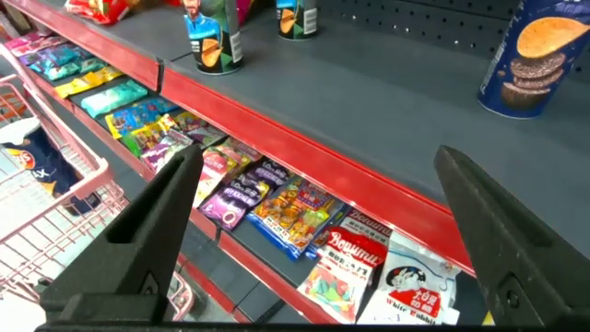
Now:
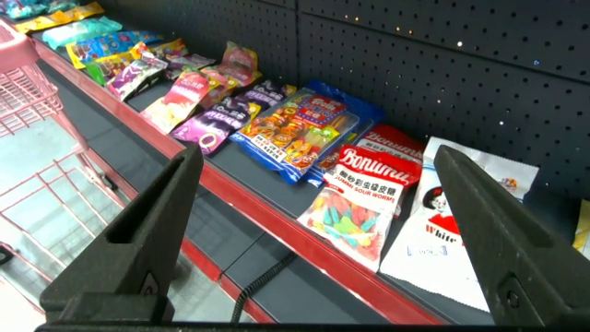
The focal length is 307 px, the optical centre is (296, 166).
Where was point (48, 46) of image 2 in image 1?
[86, 112]
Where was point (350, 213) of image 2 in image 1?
[335, 285]
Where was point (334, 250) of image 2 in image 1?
[323, 312]
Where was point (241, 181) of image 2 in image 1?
[256, 253]
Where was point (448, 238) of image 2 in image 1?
[401, 308]
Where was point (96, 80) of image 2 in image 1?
[133, 152]
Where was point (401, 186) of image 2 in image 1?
[371, 268]
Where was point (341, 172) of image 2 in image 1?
[329, 253]
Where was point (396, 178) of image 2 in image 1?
[368, 261]
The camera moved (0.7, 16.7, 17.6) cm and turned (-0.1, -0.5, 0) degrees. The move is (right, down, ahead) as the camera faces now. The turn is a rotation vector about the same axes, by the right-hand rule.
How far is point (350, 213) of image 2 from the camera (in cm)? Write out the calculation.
Match in image 1: (335, 285)
Lens distortion: small
Corrected for the turn = (335, 285) rotated by (0.1, 0.5, 0) degrees = (338, 285)
Disparity in y = 285 - 213 = 72 px
Pixels from centre = 285 - 166 = 119 px
Depth = (focal length × move down - pixels from centre × move ahead) / disparity = (307 × 16.7 - 119 × 17.6) / 72 = (5126.9 - 2094.4) / 72 = 3032.5 / 72 = 42.1 cm
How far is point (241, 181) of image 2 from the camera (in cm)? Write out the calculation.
Match in image 1: (256, 253)
Lens distortion: small
Corrected for the turn = (256, 253) rotated by (0.1, 0.5, 0) degrees = (259, 252)
Disparity in y = 252 - 181 = 71 px
Pixels from centre = 252 - 166 = 86 px
Depth = (focal length × move down - pixels from centre × move ahead) / disparity = (307 × 16.7 - 86 × 17.6) / 71 = (5126.9 - 1513.6) / 71 = 3613.3 / 71 = 50.9 cm
